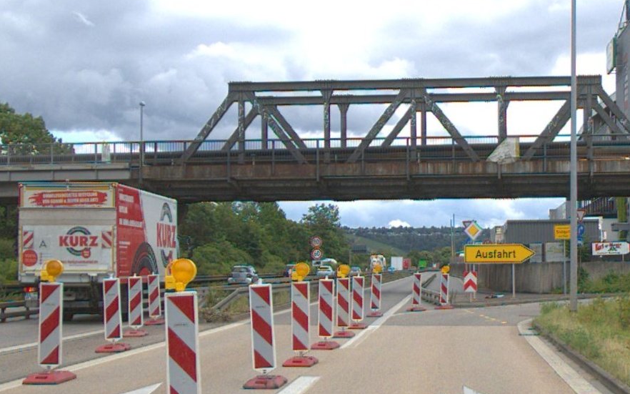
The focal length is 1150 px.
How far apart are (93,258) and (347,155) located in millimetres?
40681

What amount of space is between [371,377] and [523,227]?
5955 cm

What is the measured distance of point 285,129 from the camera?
7318 centimetres

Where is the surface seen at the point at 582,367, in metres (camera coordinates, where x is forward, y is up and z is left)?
(17.62, -2.54, -4.17)

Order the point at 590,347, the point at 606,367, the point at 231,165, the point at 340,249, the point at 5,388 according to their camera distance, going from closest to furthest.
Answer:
the point at 5,388 → the point at 606,367 → the point at 590,347 → the point at 340,249 → the point at 231,165

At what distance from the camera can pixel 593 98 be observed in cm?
6947

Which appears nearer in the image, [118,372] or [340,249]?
[118,372]

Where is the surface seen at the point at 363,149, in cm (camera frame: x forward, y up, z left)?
(6400, 252, -271)

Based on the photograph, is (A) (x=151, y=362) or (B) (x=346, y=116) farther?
(B) (x=346, y=116)

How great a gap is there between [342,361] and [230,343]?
205 inches

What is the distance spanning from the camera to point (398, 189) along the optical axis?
66005mm

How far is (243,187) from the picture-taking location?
67726mm

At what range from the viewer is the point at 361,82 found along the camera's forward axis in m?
66.7

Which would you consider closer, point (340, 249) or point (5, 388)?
point (5, 388)

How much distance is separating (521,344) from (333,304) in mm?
4021

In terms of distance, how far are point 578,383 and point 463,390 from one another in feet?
5.80

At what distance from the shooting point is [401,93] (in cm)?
6636

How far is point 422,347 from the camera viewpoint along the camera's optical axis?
887 inches

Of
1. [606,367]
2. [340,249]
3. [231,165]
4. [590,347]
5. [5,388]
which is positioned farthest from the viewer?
[231,165]

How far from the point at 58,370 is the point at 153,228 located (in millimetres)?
17410

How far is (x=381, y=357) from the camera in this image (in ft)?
64.8

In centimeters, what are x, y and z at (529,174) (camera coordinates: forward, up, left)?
(6364, 123, -1193)

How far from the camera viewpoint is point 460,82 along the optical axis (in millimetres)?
65667
